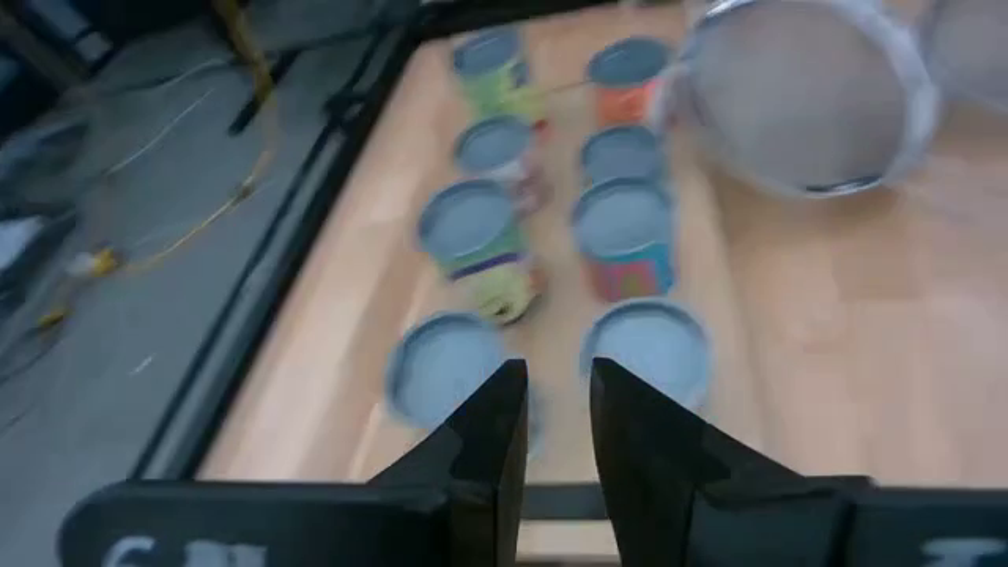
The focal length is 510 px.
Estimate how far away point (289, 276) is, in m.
0.51
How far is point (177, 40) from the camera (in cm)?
354.3
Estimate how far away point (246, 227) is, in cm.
204.5
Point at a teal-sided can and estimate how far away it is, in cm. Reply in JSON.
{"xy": [492, 65], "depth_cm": 40.5}
